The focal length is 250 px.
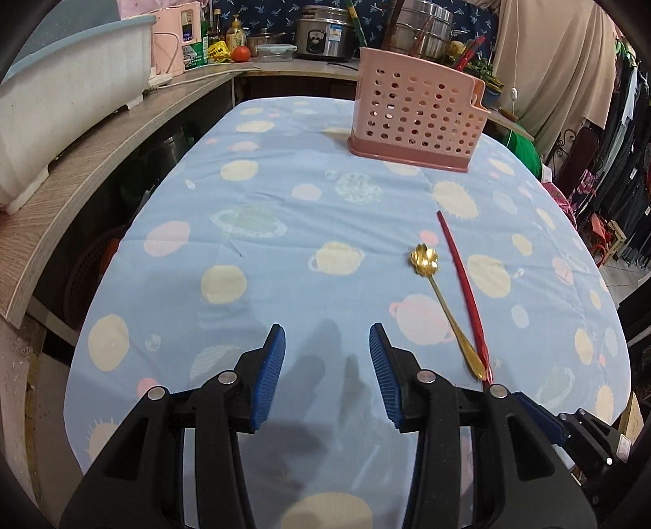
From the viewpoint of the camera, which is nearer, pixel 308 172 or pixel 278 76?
pixel 308 172

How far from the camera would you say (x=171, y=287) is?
16.3 centimetres

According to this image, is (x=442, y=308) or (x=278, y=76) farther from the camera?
(x=278, y=76)

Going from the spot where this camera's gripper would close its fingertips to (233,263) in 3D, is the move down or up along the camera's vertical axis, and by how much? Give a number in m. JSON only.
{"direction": "up", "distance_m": 0.035}

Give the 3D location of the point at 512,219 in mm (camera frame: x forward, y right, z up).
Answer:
(257, 243, 58)

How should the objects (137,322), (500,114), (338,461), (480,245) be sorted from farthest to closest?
1. (500,114)
2. (480,245)
3. (137,322)
4. (338,461)

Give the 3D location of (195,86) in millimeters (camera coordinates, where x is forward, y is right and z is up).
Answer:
(330, -244, 329)

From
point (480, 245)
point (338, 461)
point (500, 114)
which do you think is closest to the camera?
point (338, 461)

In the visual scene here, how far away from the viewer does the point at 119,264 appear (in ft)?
0.554

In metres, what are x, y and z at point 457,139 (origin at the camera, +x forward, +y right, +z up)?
(0.275, 0.177, 0.168)

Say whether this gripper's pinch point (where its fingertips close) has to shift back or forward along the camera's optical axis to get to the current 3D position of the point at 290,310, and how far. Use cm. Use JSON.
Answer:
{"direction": "forward", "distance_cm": 3.4}

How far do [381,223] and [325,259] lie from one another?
2.70 inches

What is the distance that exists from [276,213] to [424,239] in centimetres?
13.8

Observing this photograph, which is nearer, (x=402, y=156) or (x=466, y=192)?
(x=466, y=192)

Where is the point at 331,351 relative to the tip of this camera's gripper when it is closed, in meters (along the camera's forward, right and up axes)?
(0.019, 0.003, -0.020)

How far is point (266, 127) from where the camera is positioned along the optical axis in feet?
1.127

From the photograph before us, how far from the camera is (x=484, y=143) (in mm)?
441

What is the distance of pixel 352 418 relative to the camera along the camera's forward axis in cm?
12.4

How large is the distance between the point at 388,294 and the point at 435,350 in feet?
0.176

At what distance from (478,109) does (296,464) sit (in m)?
0.397

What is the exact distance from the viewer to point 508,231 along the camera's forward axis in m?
0.242

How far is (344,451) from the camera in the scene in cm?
11.2

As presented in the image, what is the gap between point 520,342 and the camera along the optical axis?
158 mm

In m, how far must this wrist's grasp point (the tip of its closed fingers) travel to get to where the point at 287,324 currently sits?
0.037

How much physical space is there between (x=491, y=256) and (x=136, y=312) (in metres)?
0.321

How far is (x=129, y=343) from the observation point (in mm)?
131

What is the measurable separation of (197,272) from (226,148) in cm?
20.4
